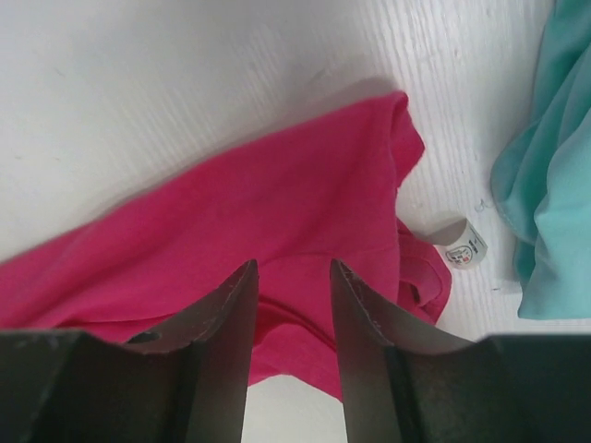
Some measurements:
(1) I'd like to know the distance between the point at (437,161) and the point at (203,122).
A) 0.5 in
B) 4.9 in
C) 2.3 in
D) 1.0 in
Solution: B
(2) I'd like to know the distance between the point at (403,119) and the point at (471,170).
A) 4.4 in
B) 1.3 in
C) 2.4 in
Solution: C
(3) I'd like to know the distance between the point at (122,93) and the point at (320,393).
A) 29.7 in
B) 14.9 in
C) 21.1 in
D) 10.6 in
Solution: D
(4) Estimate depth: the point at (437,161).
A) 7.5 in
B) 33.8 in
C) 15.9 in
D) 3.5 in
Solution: A
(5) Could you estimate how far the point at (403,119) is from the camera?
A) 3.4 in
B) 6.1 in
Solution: B
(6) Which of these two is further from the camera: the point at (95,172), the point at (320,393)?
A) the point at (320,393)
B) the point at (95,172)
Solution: A
